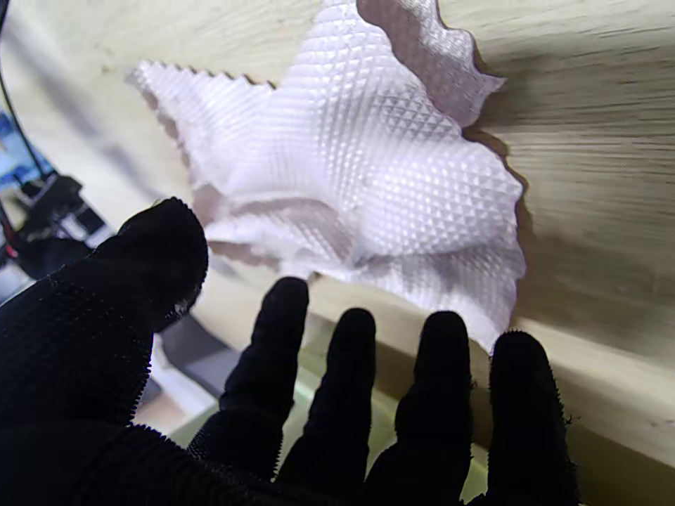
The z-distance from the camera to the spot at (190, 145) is 26 centimeters.
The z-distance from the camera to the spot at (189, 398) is 87 centimeters.
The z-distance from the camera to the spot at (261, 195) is 22 centimeters.
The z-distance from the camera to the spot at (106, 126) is 35 centimeters.
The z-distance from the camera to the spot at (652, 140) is 10 centimeters.
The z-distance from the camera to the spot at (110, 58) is 25 centimeters.
